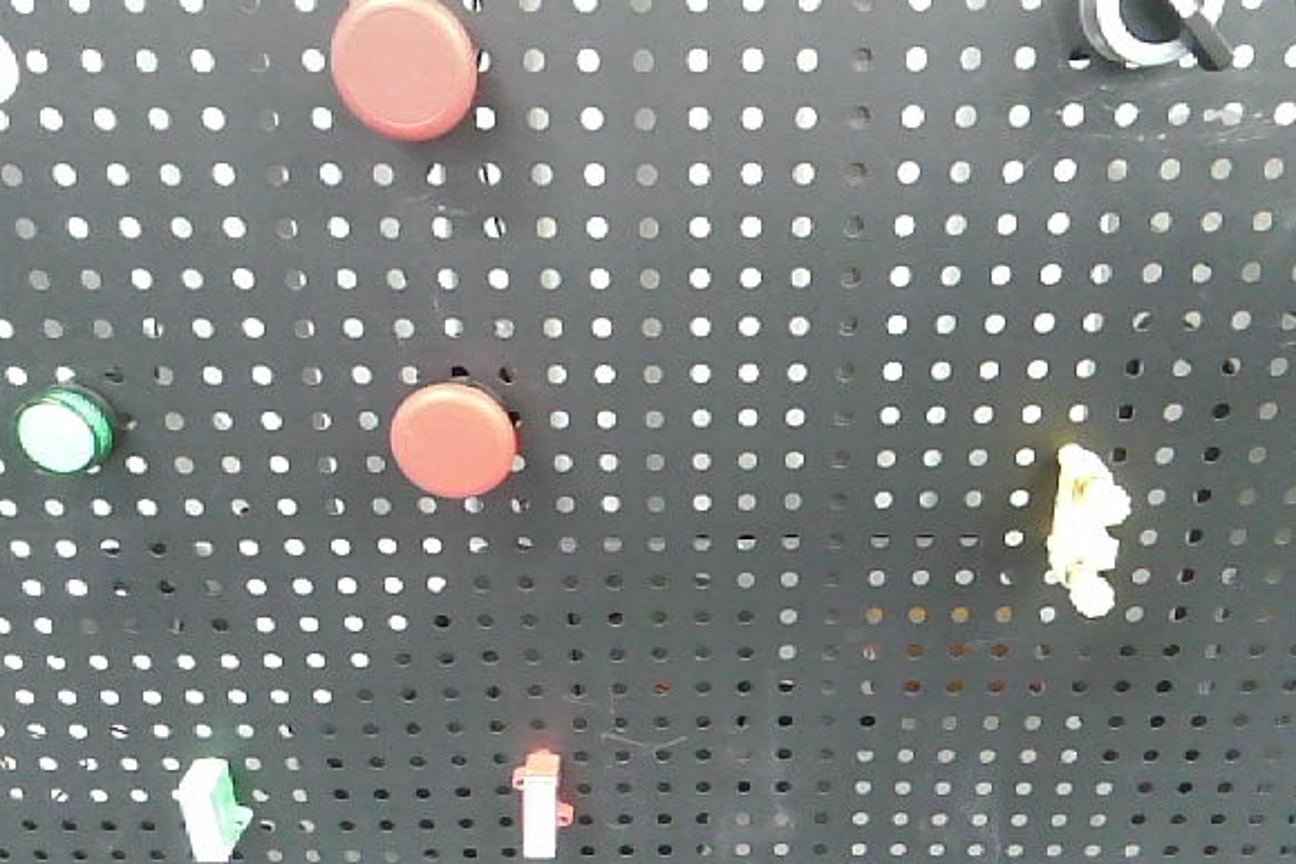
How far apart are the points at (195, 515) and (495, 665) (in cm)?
11.7
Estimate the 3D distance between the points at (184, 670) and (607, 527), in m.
0.171
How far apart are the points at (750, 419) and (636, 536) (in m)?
0.059
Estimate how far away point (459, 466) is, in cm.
34.8
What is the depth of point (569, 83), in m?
0.322
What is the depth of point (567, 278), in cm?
34.7
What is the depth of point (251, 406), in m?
0.365
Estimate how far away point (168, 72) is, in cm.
32.0
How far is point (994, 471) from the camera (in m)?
0.379
